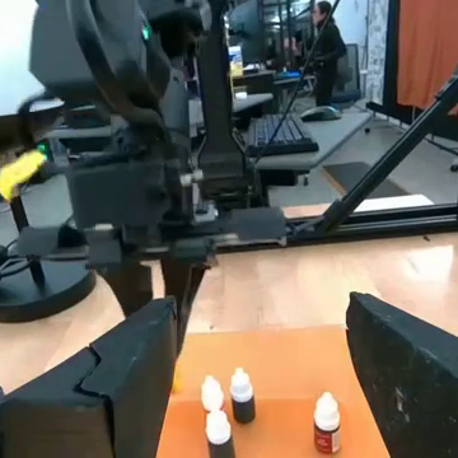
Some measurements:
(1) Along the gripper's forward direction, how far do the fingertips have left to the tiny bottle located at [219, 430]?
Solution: Estimated 13.1 cm.
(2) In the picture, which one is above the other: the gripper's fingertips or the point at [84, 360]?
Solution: The gripper's fingertips appear above the point at [84, 360] in the picture.
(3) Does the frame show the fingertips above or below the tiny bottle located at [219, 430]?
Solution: The fingertips appear above the tiny bottle located at [219, 430] in the frame.
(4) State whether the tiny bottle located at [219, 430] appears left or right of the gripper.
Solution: The answer is left.
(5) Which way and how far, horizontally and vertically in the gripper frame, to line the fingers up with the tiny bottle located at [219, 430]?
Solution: Shift 1.2 cm left and 17.8 cm down.
